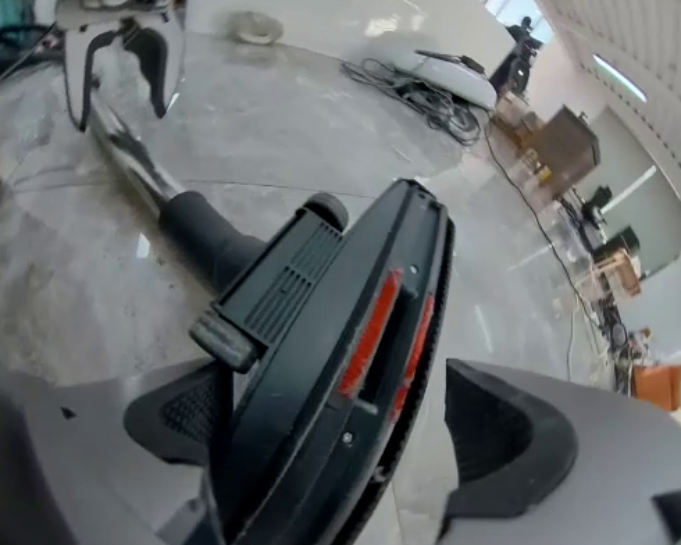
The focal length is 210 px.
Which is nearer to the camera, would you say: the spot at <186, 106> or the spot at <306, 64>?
The spot at <186, 106>

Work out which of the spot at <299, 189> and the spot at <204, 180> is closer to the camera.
The spot at <204, 180>

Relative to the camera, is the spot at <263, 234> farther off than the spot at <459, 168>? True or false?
False

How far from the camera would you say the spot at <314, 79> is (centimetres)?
40.0 cm

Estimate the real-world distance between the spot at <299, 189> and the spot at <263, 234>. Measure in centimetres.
7.3 cm

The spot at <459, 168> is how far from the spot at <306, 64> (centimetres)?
53.3 cm

